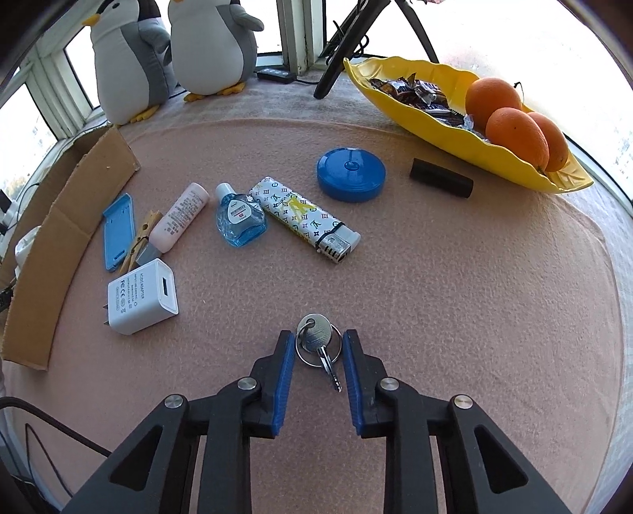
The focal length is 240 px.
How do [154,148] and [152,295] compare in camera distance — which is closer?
[152,295]

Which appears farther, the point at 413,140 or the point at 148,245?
the point at 413,140

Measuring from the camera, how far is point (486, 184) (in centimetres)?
17.1

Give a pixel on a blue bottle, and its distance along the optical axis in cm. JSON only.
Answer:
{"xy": [238, 216], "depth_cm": 14.1}

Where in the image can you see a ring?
[319, 345]

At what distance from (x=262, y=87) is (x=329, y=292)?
1.012ft

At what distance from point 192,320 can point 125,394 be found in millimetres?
79

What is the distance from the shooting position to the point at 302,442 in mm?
106

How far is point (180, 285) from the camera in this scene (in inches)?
5.65

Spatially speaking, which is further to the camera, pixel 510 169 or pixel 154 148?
pixel 154 148

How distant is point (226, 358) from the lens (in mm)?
125

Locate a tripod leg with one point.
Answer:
[340, 51]

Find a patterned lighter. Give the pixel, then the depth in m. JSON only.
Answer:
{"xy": [304, 218], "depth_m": 0.147}

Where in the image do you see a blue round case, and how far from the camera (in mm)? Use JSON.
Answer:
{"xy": [350, 175], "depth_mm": 158}

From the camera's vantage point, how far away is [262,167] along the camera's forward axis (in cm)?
18.3

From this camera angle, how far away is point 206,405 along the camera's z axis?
7.1 centimetres

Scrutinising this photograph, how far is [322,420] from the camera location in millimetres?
110

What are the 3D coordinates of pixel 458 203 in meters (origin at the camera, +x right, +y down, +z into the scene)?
(0.110, -0.056, 0.162)

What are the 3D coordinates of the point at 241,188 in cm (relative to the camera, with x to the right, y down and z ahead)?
(-5.8, -6.7, 17.4)

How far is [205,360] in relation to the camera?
0.124 metres

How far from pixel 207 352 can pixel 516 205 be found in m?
0.271

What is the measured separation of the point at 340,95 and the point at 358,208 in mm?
193

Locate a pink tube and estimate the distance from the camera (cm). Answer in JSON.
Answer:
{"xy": [180, 216], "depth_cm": 14.7}
